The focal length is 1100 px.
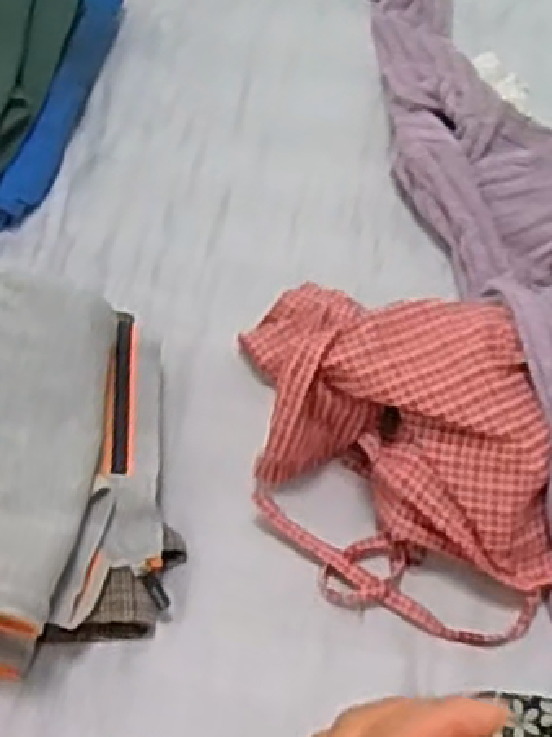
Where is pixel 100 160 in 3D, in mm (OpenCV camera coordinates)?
(-172, -204, 1064)

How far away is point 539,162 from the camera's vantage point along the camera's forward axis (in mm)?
985

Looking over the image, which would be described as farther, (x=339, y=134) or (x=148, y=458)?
(x=339, y=134)

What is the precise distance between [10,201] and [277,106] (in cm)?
28.3

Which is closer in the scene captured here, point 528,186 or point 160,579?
point 160,579

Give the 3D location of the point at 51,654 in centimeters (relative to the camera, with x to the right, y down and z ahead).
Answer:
(-16.5, 20.9, 80.3)

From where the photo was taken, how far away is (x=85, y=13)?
107.8 cm

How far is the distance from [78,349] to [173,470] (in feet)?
0.438

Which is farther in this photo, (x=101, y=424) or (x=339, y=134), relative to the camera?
(x=339, y=134)

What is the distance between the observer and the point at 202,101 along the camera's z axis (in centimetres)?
109.7

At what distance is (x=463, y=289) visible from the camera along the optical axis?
93.4cm

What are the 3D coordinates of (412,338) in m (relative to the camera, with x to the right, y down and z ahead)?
(0.097, -0.022, 0.782)

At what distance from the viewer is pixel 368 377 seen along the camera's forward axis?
76.8 centimetres

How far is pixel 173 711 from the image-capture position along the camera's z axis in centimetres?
78.4

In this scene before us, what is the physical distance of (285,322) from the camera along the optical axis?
91.7 centimetres

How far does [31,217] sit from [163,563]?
14.79 inches

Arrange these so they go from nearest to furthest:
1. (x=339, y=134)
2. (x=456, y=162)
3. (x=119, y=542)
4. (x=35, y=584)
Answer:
(x=35, y=584) → (x=119, y=542) → (x=456, y=162) → (x=339, y=134)

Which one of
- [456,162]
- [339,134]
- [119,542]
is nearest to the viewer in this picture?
[119,542]

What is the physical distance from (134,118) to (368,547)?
1.670 ft

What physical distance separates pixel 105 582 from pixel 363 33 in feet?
2.079

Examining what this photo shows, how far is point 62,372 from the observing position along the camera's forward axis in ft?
2.624

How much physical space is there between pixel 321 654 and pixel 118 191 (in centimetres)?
48.0

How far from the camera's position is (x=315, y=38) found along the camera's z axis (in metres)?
1.129
